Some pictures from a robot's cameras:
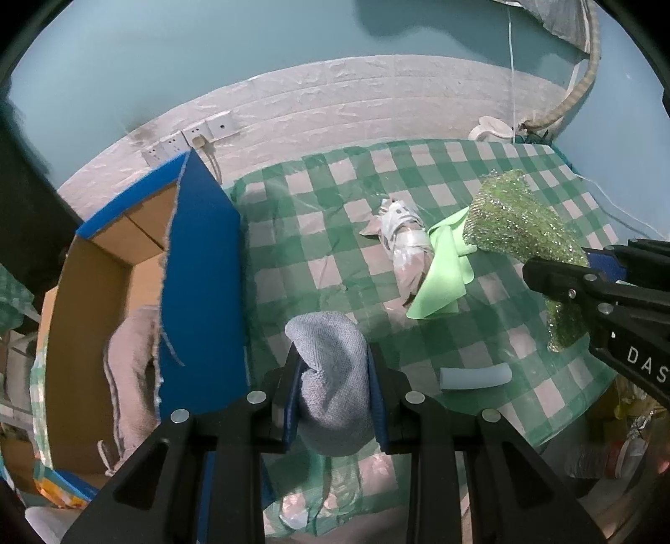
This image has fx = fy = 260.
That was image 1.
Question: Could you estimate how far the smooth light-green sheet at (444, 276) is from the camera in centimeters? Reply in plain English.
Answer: 19.5 cm from the camera.

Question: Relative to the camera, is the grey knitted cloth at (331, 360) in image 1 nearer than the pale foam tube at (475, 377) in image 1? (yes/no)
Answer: Yes.

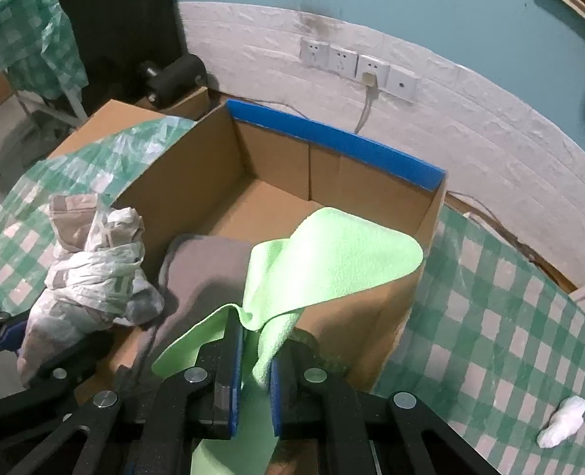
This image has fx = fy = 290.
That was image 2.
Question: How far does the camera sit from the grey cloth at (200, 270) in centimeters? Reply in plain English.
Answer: I'd say 25.9 cm.

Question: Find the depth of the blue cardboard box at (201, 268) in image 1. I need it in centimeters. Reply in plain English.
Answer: Estimated at 17.0 cm.

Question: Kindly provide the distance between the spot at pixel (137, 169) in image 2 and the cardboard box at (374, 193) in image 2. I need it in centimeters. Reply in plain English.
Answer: Just about 32.5 cm.

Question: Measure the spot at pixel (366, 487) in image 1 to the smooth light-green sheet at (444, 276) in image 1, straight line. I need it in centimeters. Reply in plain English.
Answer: Straight line: 18.3 cm.

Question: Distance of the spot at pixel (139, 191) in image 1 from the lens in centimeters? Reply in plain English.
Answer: About 20.4 cm.

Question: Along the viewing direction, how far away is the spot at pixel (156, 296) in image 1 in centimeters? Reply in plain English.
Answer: Maybe 26.6 cm.

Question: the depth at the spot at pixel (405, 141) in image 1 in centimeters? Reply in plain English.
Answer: I'd say 31.8 cm.

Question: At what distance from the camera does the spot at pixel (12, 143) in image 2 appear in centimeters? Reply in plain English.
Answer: That's 96.9 cm.

